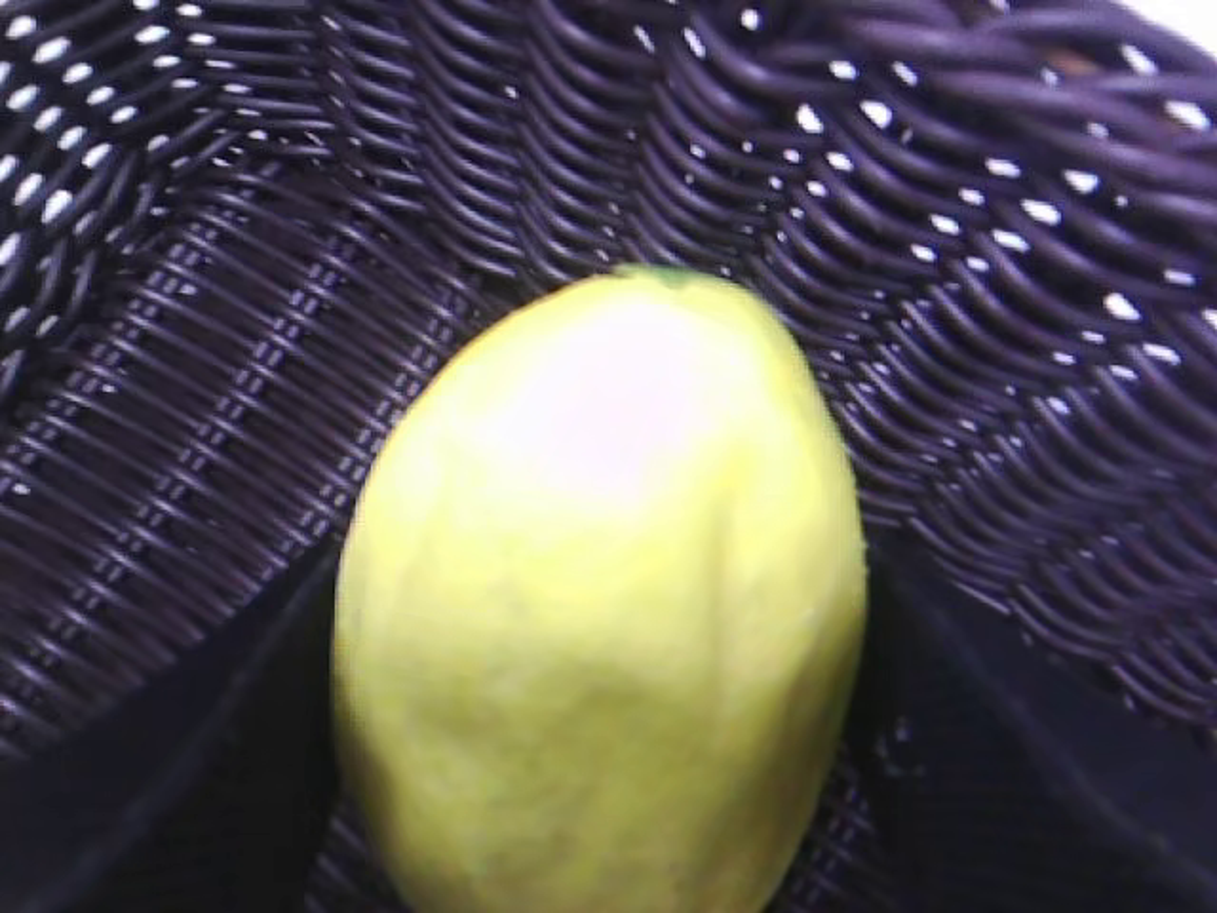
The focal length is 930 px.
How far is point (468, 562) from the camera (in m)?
0.09
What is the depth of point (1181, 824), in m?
0.06
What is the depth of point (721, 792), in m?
0.09
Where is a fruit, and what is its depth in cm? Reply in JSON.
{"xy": [598, 632], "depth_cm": 8.5}
